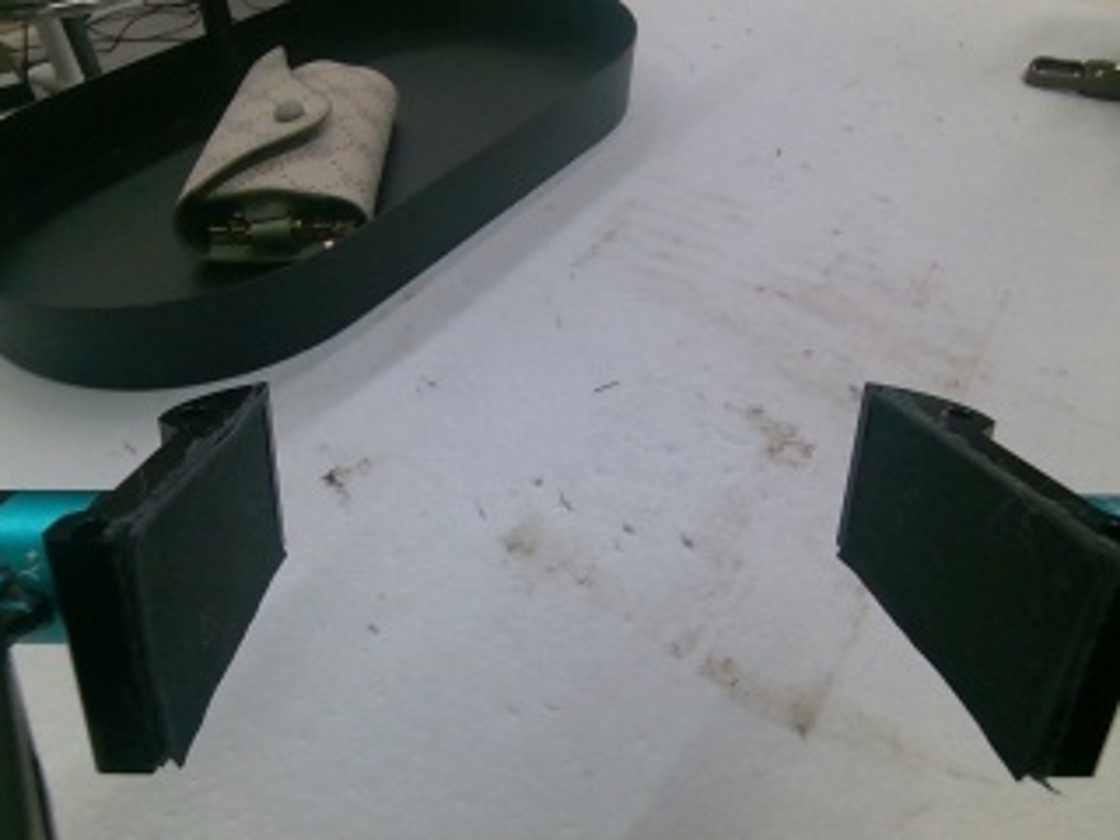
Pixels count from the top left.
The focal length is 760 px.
Which half of the picture would contain the beige quilted pouch, right or left, after a flip that keeps the top and bottom edges where they are?
[A] right [B] left
Answer:
A
Between the beige quilted pouch and the image centre, which has the larger pixel x-coordinate, the centre or the object?
[A] the object [B] the centre
Answer:
B
Which way, left or right, is the correct direction to pan the camera to centre the black oval tray seen at x=124, y=285?
[A] left [B] right
Answer:
A
